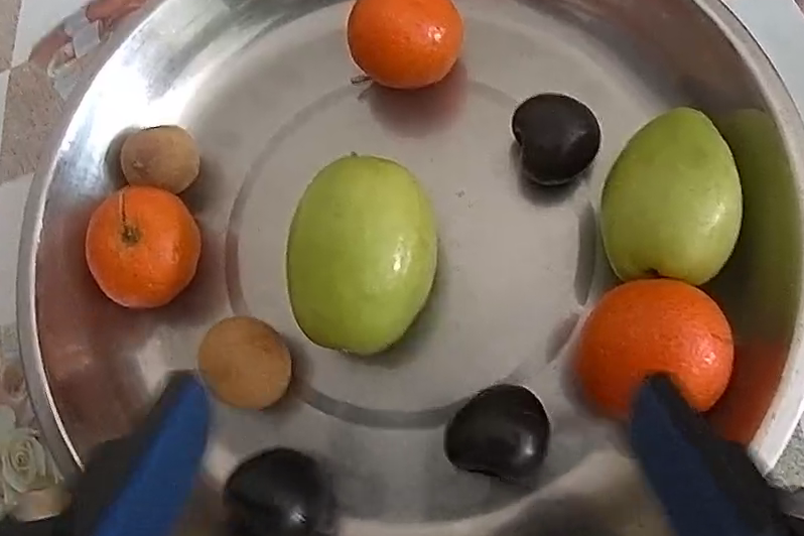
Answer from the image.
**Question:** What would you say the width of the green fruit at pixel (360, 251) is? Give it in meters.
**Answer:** It's about 0.037 m across.

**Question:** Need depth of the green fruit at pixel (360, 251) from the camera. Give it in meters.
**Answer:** Around 0.145 m.

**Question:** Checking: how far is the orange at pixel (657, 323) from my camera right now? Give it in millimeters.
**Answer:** I'd estimate 131 mm.

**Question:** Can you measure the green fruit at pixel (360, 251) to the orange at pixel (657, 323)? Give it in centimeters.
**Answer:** roughly 7.1 cm

